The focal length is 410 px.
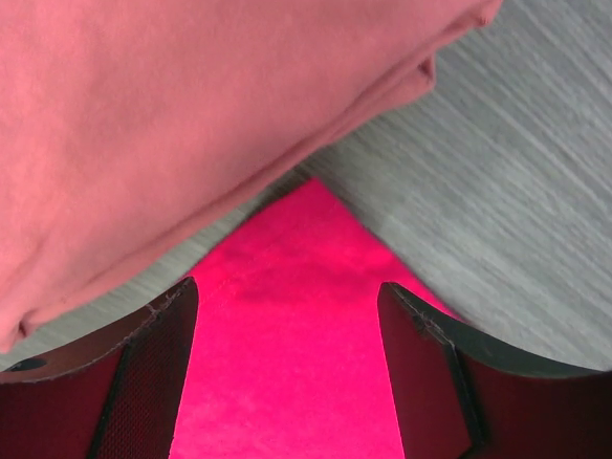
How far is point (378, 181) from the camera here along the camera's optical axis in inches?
6.29

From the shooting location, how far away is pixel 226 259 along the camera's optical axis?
0.169 metres

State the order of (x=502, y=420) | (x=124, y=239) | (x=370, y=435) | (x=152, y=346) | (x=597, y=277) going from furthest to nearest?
(x=370, y=435), (x=597, y=277), (x=124, y=239), (x=152, y=346), (x=502, y=420)

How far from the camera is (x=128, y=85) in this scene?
0.113 meters

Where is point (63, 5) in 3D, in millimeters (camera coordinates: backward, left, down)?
(-107, 63, -58)

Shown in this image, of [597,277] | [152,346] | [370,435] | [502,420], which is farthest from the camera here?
[370,435]

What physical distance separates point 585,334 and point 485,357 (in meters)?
0.153

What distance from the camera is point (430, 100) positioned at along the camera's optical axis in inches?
5.85

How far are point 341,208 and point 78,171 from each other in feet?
0.300

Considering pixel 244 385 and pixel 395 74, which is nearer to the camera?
pixel 395 74

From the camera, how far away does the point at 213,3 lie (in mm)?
105

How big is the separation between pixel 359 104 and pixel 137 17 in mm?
63

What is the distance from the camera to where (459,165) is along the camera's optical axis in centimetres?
15.8

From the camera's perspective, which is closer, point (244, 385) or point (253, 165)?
point (253, 165)

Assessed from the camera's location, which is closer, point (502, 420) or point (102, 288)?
point (502, 420)

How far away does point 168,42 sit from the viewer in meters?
0.109

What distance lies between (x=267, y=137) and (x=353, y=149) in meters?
0.051

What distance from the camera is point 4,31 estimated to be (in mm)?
109

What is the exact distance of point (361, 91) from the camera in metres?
0.106

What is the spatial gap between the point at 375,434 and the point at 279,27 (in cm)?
19.1

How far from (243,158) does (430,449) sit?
3.44 inches

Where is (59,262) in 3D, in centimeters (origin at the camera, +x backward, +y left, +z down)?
(-12.9, 7.9, 1.1)

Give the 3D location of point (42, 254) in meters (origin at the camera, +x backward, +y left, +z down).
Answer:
(-0.130, 0.085, 0.008)
